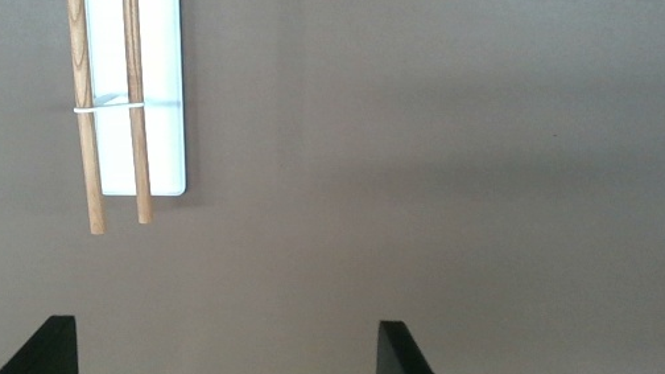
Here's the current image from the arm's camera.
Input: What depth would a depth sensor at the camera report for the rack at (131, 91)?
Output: Around 48.4 cm.
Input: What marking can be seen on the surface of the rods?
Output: The rods show a natural wood grain with darker streaks along their length.
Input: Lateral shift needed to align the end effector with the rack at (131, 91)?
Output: 11.2 cm left.
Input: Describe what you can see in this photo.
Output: A plain grey-brown surface fills most of the view. Near the upper left are two wooden rods with a thin white piece running across them, above a flat white rectangular object. Two dark gripper fingers show at the bottom edge.
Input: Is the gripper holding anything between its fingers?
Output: No, there is nothing between the gripper's fingers.
